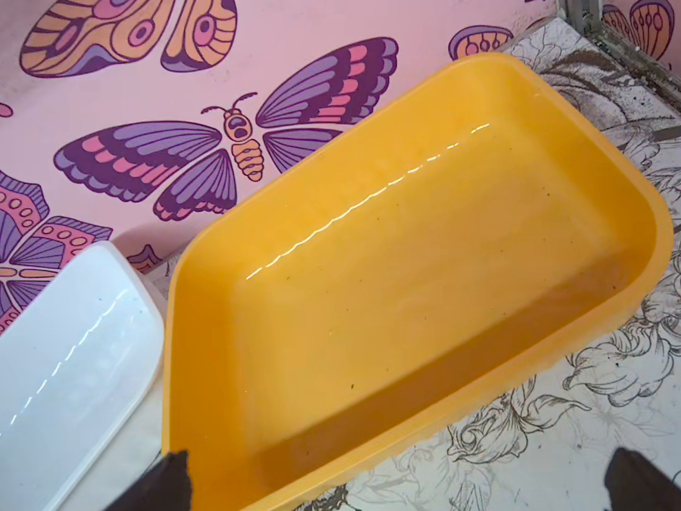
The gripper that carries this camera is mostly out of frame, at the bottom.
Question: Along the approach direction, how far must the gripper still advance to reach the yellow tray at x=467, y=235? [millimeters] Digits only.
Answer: 263

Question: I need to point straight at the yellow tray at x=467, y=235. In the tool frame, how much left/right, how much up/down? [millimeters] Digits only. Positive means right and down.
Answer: [55, 76]

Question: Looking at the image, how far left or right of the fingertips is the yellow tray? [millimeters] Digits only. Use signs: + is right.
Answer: 55

